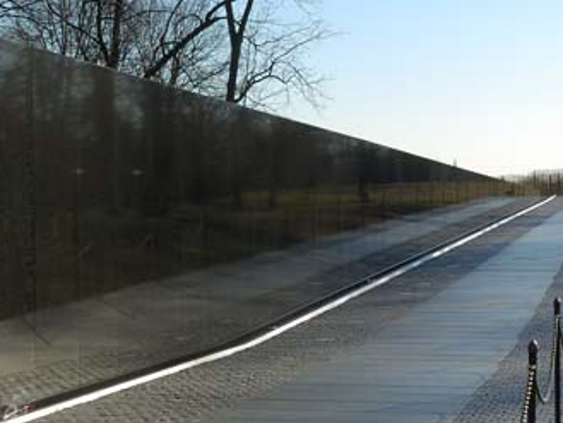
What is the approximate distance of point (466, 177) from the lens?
56.6m

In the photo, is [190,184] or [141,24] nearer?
[190,184]

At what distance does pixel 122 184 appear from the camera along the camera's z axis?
547 inches

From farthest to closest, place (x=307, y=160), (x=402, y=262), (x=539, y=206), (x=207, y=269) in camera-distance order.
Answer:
(x=539, y=206) > (x=402, y=262) > (x=307, y=160) > (x=207, y=269)

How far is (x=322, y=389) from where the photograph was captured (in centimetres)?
1240

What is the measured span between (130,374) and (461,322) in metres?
5.99

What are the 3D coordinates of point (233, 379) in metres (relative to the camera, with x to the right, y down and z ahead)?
(-0.49, 1.72, 13.38)

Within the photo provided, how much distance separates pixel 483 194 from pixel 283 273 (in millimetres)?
45048

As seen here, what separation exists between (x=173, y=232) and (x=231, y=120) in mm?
3233

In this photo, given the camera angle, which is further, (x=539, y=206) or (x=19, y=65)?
(x=539, y=206)

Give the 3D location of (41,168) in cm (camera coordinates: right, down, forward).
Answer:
(-220, -39, 1203)

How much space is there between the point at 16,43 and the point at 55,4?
86.9 ft

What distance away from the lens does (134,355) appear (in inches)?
554

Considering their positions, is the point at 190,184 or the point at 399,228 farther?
the point at 399,228

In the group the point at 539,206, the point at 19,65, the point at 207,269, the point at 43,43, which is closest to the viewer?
the point at 19,65

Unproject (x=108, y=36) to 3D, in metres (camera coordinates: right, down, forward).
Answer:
(-5.23, -5.28, 39.79)

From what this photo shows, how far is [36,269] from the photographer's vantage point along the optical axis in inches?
470

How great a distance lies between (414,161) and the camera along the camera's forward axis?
38882 mm

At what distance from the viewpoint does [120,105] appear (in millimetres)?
13833

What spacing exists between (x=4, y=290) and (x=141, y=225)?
3141mm

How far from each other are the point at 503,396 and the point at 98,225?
438 cm

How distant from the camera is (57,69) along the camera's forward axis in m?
12.4

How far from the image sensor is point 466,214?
47.3m
